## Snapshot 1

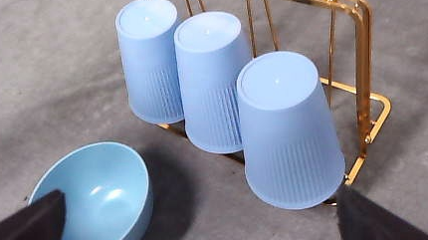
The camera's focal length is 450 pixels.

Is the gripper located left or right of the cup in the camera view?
Left.
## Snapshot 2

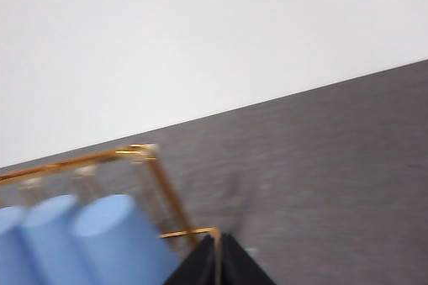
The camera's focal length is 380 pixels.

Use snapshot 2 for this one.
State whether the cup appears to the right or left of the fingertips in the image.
Left.
